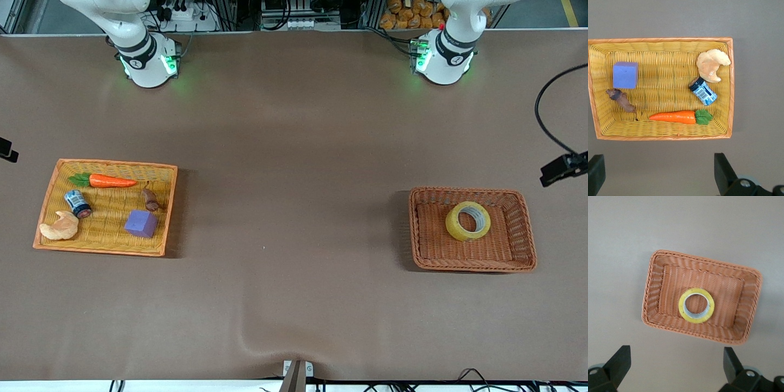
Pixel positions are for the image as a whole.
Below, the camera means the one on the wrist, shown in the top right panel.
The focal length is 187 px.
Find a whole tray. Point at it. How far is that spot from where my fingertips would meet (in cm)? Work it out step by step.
Where the fingertips would meet: pixel (660, 156), depth ≈ 16.4 cm
Whole tray: pixel (594, 97), depth ≈ 51.3 cm
Forward = object depth - fingertip depth = 51.3 - 16.4 = 34.9 cm
Right of the fingertips ≈ -20.3 cm
Down from the fingertips ≈ -3.5 cm
Total distance = √(forward² + right² + down²) = √(34.9² + (-20.3)² + (-3.5)²) = 40.5 cm
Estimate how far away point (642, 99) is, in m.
0.575
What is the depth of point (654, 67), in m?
0.552
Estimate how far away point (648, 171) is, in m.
0.631
